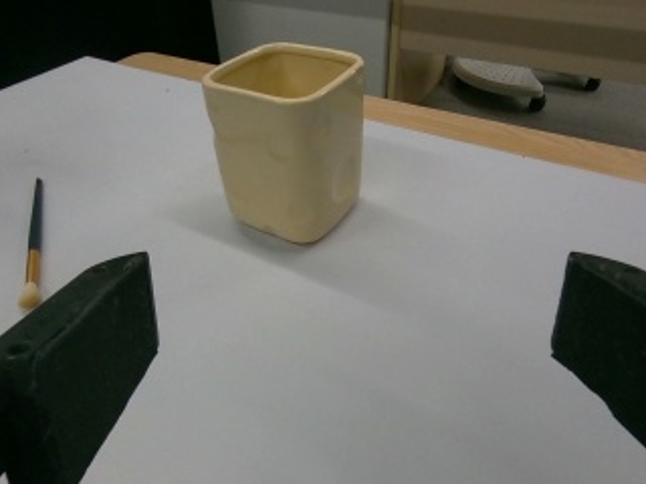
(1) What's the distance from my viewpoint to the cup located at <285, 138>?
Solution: 24.4 centimetres.
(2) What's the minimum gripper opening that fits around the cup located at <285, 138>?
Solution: 9.6 centimetres.
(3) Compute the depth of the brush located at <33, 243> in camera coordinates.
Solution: 31.5 centimetres.
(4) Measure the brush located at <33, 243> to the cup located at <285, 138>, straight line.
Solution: 20.8 centimetres.
